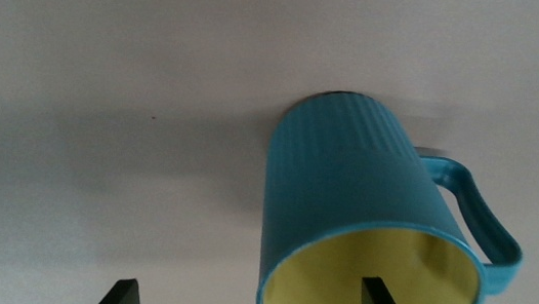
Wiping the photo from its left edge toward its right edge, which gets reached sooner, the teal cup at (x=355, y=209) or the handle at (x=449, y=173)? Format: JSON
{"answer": "the teal cup"}
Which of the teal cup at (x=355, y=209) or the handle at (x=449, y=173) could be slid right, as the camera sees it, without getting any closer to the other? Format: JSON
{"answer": "the handle"}
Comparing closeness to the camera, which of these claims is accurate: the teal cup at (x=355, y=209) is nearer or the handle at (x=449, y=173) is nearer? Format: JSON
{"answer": "the teal cup is nearer"}
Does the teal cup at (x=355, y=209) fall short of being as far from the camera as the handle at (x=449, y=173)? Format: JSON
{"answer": "yes"}
